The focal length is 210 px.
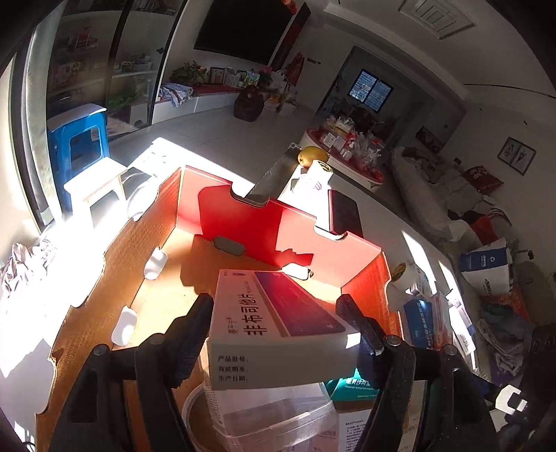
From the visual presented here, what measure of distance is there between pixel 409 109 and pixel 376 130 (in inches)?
44.44

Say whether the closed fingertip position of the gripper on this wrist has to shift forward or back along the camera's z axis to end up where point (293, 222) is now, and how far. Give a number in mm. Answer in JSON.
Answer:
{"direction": "forward", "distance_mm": 87}

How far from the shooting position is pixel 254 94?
2045 millimetres

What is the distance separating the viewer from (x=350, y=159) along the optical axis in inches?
54.82

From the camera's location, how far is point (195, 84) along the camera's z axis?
1464 millimetres

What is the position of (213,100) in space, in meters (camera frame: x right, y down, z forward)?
(-0.638, -1.463, 1.823)

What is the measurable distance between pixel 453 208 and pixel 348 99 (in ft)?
13.76

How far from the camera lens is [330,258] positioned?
241 mm

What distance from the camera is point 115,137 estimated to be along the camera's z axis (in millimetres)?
1043

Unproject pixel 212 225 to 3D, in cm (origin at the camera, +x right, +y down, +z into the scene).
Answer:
(-7.0, -1.7, 23.1)

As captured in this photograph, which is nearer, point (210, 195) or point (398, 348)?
point (398, 348)

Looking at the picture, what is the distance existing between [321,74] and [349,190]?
4.88 m

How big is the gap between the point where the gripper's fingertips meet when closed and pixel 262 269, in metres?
0.12

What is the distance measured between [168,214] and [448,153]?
451.1 centimetres

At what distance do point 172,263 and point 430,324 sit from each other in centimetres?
40.1

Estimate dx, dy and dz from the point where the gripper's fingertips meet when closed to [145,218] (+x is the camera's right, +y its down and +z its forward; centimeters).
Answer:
(-10.4, -5.2, 1.8)

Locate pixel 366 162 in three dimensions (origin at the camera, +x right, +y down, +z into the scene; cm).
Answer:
(65.8, -56.2, 136.9)

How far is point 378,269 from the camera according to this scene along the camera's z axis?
22.0 cm

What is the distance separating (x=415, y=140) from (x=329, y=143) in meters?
3.94

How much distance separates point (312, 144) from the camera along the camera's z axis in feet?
4.48

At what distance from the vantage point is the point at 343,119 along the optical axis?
168.5 cm

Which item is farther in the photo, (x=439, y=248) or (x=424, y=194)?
(x=424, y=194)

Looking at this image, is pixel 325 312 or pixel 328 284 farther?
pixel 328 284

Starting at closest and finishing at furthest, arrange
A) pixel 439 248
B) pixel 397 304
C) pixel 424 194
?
1. pixel 397 304
2. pixel 439 248
3. pixel 424 194

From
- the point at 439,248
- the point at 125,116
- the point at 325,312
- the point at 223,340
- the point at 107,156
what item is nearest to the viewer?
the point at 223,340

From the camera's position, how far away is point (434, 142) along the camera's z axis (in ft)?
10.51

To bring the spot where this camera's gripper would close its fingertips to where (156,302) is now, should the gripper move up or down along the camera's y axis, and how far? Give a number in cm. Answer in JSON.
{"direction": "down", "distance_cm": 2.4}
